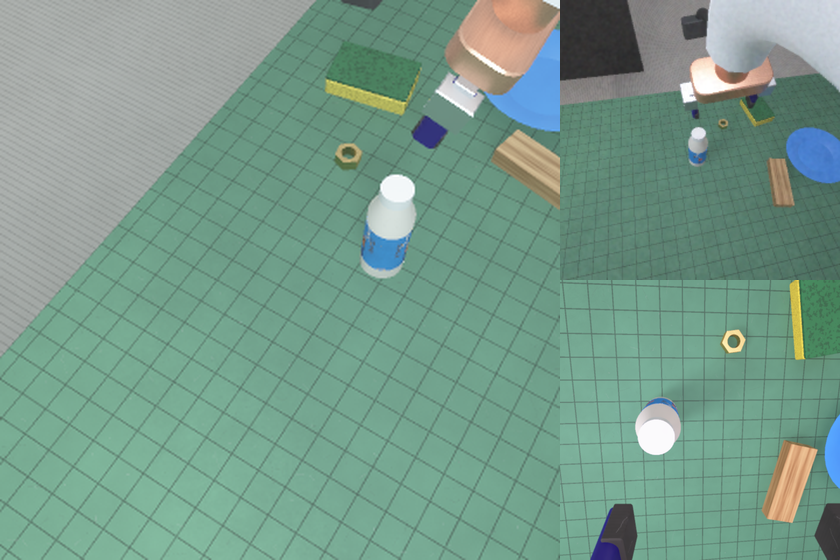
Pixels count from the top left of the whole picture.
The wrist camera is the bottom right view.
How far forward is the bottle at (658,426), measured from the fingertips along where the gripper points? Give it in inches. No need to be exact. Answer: Roughly 4 in.
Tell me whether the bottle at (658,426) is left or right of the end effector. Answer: Left.
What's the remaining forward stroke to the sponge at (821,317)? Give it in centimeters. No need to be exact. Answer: Roughly 23 cm.
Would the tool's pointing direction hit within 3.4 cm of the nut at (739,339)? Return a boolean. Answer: False
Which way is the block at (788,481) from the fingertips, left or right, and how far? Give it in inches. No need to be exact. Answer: Right: 5 in.
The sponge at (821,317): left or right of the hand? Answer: Right.
